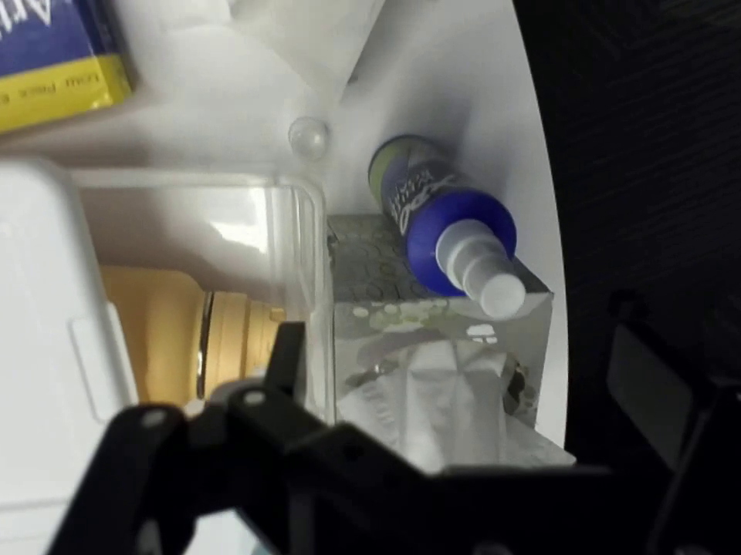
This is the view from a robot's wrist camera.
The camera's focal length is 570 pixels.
required jaw opening for the white nozzle: 0.9 inches
the white nozzle range from camera: 8.9 inches
the white nozzle overall length: 1.8 inches
